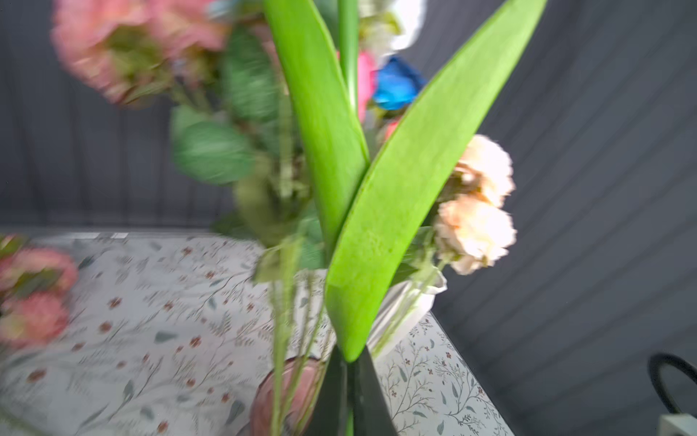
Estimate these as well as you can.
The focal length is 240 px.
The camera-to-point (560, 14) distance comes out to 567 mm.
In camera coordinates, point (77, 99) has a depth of 373 mm.
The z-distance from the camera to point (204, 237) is 573 mm.
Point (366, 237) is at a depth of 69 mm.
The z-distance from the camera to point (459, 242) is 225 mm.
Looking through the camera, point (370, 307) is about 74 mm away.
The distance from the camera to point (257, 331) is 472 mm.
